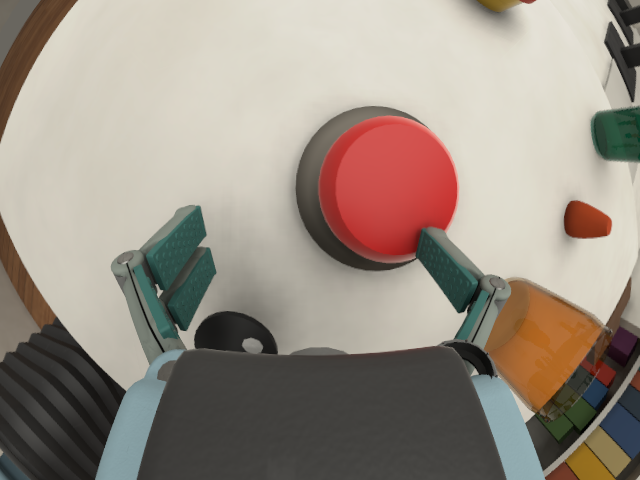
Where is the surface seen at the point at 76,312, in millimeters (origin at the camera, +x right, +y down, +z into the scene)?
(-276, 82, 178)

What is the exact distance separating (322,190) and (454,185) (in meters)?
0.08

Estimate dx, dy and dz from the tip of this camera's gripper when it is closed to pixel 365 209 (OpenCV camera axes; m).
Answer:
(0.026, -0.016, -0.006)

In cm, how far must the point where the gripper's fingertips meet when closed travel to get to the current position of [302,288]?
6.2

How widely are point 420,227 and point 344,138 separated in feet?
0.21

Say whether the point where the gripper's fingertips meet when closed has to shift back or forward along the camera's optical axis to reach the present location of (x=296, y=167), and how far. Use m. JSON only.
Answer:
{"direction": "forward", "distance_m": 0.031}

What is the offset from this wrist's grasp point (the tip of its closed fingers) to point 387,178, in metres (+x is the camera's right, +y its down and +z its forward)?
(0.037, -0.032, -0.010)

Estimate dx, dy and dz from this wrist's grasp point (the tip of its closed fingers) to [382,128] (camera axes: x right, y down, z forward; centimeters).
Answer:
(3.5, -5.8, -1.4)

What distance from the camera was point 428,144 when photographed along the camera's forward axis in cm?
12.2

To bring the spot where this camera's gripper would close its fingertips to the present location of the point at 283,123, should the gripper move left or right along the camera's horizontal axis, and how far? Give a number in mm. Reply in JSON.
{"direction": "left", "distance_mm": 23}

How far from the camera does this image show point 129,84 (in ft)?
0.45

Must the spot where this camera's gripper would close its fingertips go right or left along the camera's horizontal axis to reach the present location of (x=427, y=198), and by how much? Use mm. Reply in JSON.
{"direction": "right", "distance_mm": 61}

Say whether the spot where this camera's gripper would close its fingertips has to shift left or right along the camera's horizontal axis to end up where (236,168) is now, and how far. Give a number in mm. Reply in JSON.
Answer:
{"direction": "left", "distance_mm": 56}

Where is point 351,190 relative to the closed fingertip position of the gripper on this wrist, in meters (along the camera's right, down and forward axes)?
(0.018, -0.025, -0.008)

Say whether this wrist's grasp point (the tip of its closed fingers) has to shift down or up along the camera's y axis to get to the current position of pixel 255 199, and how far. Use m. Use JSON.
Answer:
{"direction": "up", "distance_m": 0.028}

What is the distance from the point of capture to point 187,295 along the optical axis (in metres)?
0.11

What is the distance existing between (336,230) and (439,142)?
0.08m

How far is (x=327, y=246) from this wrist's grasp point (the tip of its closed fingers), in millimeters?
35

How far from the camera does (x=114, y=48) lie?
12.6 centimetres

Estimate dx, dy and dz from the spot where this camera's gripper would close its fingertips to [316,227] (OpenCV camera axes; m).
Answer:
(0.000, -0.008, 0.030)
